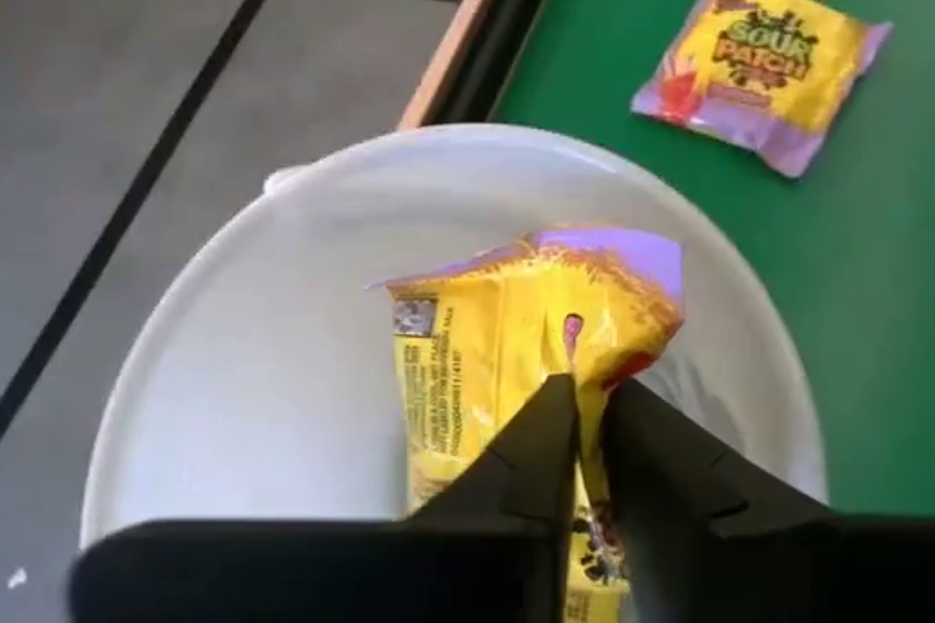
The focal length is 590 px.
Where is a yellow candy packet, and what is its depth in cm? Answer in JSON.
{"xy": [768, 57], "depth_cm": 24.2}
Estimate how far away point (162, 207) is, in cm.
147.9
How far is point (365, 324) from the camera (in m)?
0.166
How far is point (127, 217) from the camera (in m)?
1.493
